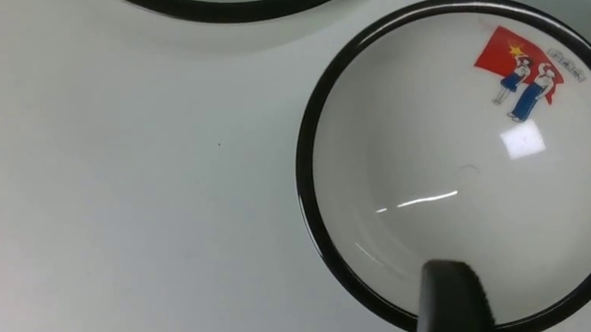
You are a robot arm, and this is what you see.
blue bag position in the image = no blue bag in view
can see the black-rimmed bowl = YES
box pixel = not in frame
